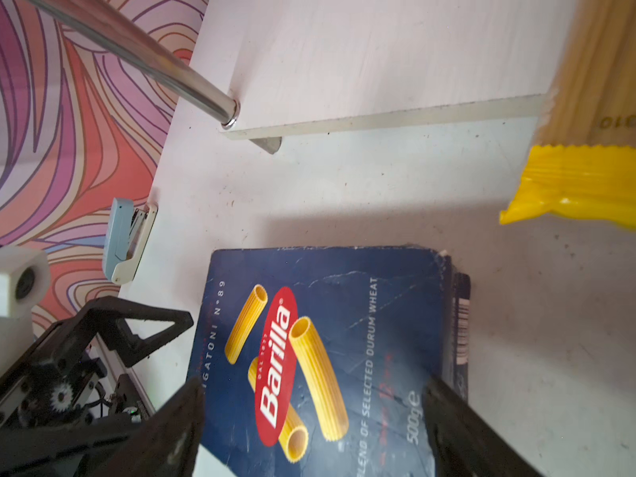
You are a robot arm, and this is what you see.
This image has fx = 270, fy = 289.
Report the depth value at pixel (x=82, y=238). In cm, please.
=> 52.7
How far is pixel (x=400, y=215) from me, looking through this camera, in cm?
=> 21.4
Which of pixel (x=134, y=437) and pixel (x=558, y=363) is the camera farther from?
=> pixel (x=558, y=363)
